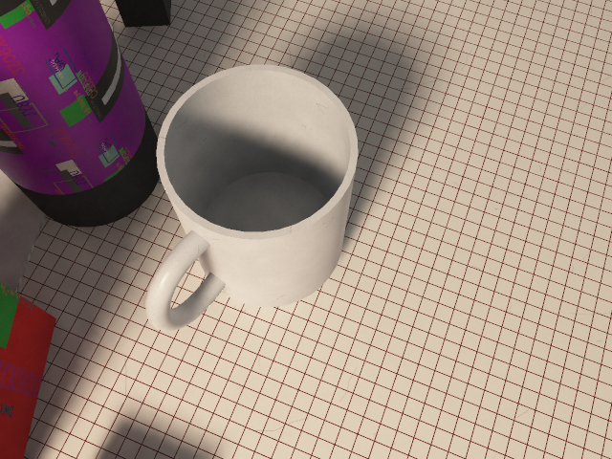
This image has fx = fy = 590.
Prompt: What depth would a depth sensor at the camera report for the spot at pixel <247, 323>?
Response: Around 0.303 m

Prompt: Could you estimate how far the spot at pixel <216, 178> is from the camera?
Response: Around 0.312 m

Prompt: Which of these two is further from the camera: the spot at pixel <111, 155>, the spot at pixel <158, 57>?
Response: The spot at pixel <158, 57>

